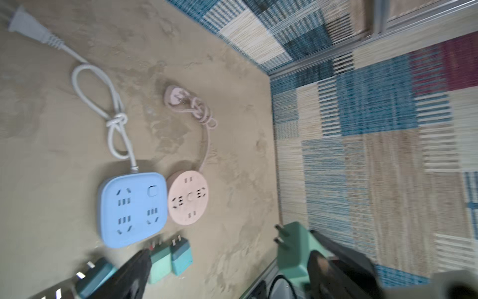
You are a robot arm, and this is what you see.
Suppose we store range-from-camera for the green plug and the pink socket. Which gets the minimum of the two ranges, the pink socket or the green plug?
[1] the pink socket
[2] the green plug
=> [2]
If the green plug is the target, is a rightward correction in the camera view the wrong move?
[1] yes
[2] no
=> [2]
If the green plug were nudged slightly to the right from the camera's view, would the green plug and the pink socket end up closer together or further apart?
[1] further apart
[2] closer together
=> [1]
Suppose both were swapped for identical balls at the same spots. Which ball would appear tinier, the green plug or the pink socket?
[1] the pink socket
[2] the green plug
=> [1]
